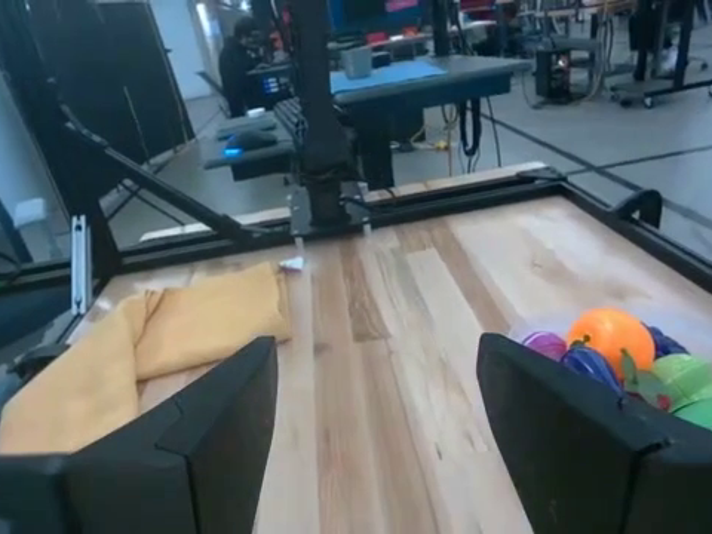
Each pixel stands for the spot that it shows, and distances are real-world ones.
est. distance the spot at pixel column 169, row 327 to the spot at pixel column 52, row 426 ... 16.8 cm
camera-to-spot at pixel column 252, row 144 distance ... 114.7 cm
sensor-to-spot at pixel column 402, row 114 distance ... 113.3 cm
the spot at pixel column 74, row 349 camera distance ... 52.3 cm
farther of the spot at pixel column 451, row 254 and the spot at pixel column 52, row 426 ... The spot at pixel column 451, row 254
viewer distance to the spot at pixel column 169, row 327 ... 56.8 cm
